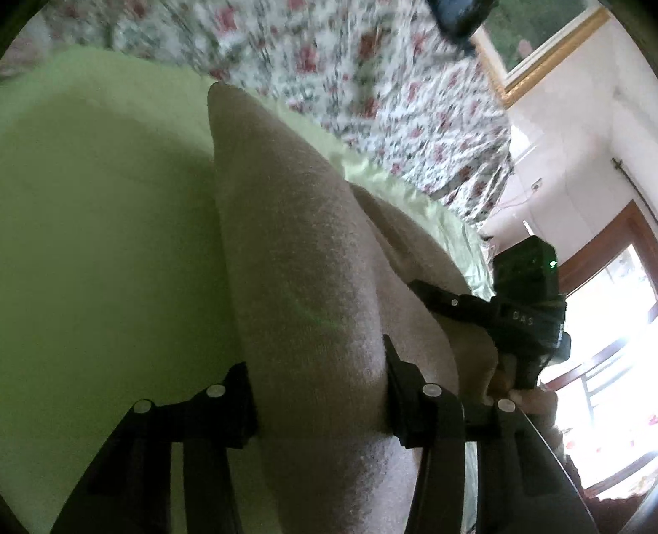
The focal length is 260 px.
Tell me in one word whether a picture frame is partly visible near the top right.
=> Yes
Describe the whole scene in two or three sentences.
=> Black gripper jaws are at a fuzzy beige cloth lying on a light green sheet, with white floral fabric beyond it. On the right, a hand is holding another black device near the cloth. Behind it are a pale wall with part of a gold-edged frame and a bright, wood-framed opening.
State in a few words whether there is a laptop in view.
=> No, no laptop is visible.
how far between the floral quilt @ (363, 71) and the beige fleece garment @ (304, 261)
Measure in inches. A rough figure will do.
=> 16 in
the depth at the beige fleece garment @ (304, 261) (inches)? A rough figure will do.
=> 4 in
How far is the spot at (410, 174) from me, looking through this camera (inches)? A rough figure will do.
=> 24 in
